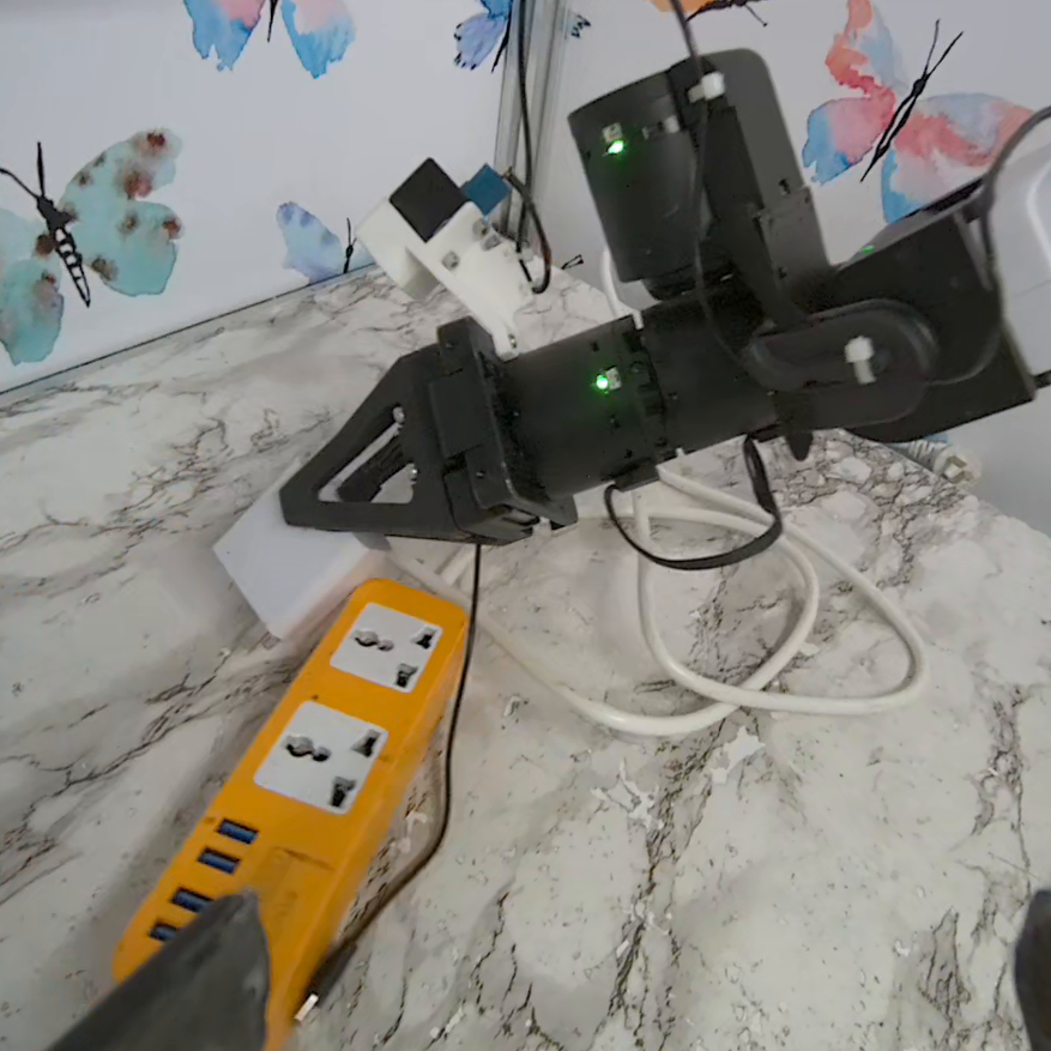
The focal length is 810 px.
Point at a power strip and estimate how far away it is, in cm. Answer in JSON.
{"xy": [301, 815], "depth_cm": 26.2}
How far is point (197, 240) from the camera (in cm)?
50.8
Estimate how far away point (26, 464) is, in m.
0.390
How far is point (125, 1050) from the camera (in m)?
0.073
